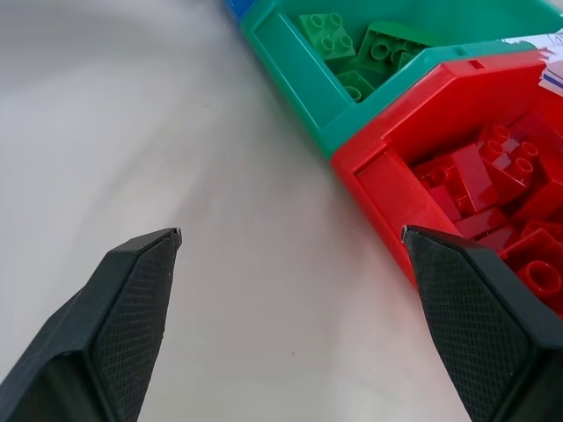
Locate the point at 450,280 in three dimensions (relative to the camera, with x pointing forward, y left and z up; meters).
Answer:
(0.077, -0.039, -0.016)

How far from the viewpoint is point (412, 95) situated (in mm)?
161

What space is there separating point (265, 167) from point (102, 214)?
9.3cm

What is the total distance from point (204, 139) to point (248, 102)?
1.78 inches

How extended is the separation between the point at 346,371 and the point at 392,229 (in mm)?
69

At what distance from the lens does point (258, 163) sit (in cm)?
21.1

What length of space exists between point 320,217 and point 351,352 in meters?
0.07

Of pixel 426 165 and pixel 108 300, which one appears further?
pixel 426 165

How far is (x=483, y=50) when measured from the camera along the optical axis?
0.17 meters

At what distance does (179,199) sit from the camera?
0.19m

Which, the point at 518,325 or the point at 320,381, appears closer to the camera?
the point at 518,325

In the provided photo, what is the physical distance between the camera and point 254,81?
250 millimetres

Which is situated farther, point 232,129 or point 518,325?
point 232,129

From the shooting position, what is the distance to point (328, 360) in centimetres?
15.7

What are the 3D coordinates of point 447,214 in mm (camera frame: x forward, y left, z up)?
(175, -86, -3)

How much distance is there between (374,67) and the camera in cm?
25.7

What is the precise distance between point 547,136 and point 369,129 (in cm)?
12.5

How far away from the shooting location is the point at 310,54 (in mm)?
196

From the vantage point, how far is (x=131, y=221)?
0.579 ft

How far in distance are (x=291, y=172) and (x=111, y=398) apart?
6.47 inches

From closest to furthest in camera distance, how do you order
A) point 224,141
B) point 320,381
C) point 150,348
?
point 150,348 → point 320,381 → point 224,141

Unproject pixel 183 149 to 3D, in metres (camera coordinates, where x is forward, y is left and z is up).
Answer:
(0.207, 0.056, 0.036)

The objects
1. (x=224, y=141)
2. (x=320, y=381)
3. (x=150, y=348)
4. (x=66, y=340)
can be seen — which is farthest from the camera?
(x=224, y=141)
